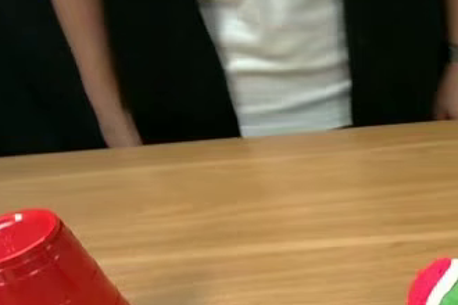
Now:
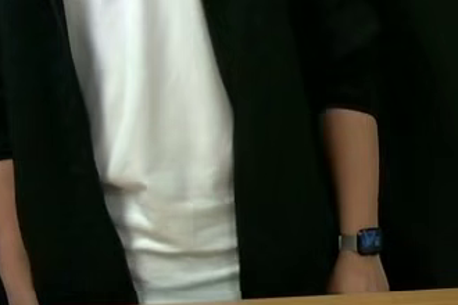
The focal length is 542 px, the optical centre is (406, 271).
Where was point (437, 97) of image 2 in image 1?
out of view
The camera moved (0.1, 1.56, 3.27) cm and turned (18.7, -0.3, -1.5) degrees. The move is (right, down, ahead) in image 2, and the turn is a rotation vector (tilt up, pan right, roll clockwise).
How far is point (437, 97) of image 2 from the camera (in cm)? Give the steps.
In image 1: out of view, so can't triangulate
Estimated depth ≈ 76.3 cm
